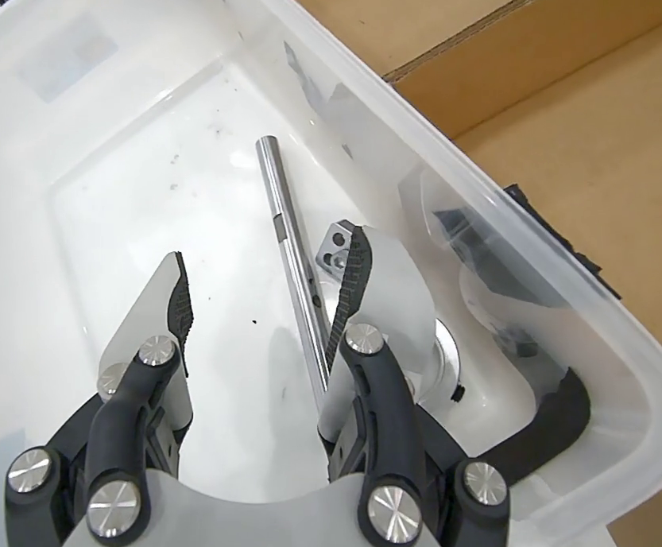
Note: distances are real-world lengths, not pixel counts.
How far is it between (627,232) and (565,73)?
0.085 meters

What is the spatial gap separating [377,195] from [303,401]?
10.5 centimetres

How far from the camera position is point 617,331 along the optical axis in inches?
3.61

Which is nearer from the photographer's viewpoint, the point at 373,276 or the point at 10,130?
the point at 373,276

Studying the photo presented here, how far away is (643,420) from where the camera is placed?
90 millimetres

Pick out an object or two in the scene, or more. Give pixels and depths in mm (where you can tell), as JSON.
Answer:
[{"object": "clear plastic bin", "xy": [339, 49]}, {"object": "slim metal rod", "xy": [289, 238], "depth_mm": 205}, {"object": "small metal block", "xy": [335, 246], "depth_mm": 196}]

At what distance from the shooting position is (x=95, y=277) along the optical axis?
0.228 metres

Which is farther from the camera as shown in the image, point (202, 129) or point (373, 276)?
point (202, 129)

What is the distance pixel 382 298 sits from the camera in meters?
0.101

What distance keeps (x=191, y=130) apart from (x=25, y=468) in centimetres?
22.7

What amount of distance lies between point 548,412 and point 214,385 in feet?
0.486

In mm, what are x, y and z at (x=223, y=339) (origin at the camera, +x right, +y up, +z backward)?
(-60, -37, -200)

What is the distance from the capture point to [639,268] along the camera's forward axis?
17.4 centimetres

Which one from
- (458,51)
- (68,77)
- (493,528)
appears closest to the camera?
(493,528)

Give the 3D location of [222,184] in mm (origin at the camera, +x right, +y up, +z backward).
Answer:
(-70, 52, -227)

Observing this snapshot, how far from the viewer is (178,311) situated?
102 millimetres

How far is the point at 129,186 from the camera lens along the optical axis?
242 mm

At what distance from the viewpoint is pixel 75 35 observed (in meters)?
0.204
